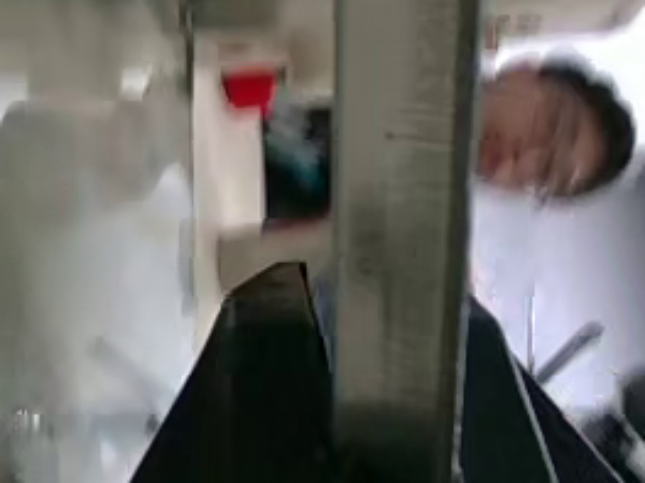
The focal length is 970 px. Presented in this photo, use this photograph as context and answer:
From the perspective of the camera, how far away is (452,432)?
0.197 ft

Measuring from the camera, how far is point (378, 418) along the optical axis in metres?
0.062

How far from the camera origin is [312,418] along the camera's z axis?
67 mm

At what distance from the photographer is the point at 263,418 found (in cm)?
6.7

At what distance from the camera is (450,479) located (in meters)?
0.061

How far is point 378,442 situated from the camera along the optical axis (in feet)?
0.204

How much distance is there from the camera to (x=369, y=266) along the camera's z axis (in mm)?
61

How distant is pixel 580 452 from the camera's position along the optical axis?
0.071 metres
